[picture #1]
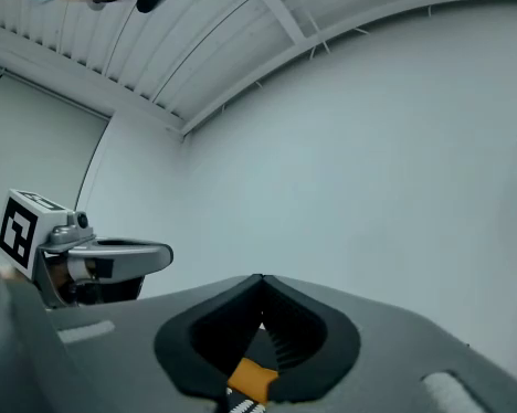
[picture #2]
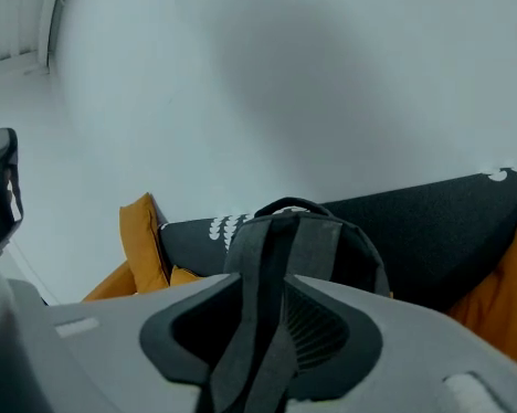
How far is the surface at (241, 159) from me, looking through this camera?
37 centimeters
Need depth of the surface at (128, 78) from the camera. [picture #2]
39 centimeters
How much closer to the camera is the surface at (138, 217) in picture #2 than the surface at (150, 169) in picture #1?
105 centimeters
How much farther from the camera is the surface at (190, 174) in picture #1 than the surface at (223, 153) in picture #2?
143 centimeters
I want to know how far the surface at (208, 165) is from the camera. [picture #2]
43 centimeters
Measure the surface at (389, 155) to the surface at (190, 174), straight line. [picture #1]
183 centimeters
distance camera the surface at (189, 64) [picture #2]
30 centimeters
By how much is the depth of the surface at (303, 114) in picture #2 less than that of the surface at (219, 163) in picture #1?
124 centimeters
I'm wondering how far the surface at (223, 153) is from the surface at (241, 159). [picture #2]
5 centimeters
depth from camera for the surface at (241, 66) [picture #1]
134 centimeters
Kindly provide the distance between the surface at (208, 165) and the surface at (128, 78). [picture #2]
44 centimeters
